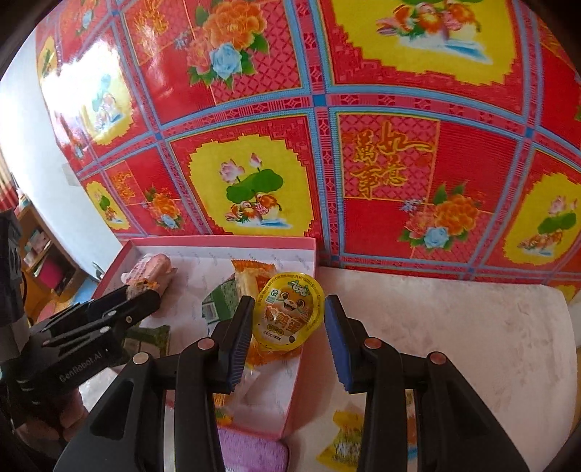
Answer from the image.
**Question:** Could you estimate how far the yellow jelly cup at (289,311) is from the camera?
**Answer:** 115 mm

**Question:** Would you say the spot at (143,208) is behind the spot at (429,247), depth-wise, from the camera's view? Reply YES or NO.
**Answer:** YES

**Question:** For the spot at (386,252) and the spot at (433,223), whose distance to the camera is larger?
**Answer:** the spot at (386,252)

**Question:** distance from camera to the spot at (142,313)?
**Answer:** 135 mm

**Question:** Give me the range from the camera to the spot at (260,75).
**Answer:** 110 mm

**Question:** How far is the yellow jelly cup at (289,311) located from the spot at (386,252)?
**Answer:** 119 mm

